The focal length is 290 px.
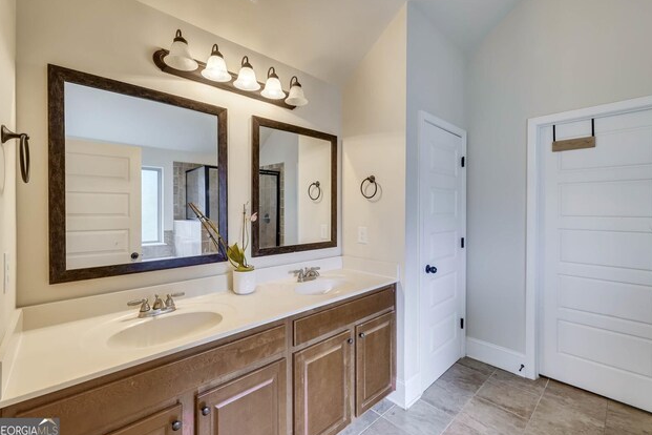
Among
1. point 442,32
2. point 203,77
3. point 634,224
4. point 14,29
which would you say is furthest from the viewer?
point 442,32

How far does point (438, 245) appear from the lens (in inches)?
92.4

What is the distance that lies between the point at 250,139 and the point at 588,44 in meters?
2.49

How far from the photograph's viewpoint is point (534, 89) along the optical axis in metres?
2.32

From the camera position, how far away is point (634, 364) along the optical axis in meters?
2.01

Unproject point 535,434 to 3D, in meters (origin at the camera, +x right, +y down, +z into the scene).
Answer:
(1.29, 1.33, 1.80)

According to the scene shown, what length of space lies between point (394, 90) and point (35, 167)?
2.00 metres

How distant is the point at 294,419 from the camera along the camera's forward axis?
1472 mm

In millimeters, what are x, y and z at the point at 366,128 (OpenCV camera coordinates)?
(316, -684, 2258)

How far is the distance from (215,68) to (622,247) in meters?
2.89

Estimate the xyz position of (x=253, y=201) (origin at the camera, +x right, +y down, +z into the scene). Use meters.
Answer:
(-0.47, -0.11, 1.91)

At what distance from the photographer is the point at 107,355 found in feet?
3.31

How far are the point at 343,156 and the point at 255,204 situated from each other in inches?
35.7

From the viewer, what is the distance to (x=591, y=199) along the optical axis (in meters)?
2.14

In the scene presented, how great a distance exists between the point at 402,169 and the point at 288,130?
851 mm

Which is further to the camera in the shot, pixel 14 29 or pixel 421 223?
pixel 421 223

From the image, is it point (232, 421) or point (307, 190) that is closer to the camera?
point (232, 421)

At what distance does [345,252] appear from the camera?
2.44 meters

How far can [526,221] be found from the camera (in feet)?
7.77

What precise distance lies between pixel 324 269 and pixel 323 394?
0.89 meters

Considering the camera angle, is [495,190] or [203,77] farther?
[495,190]

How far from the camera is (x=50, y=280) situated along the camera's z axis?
4.15 feet

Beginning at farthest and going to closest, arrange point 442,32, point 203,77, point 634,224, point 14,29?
point 442,32 → point 634,224 → point 203,77 → point 14,29
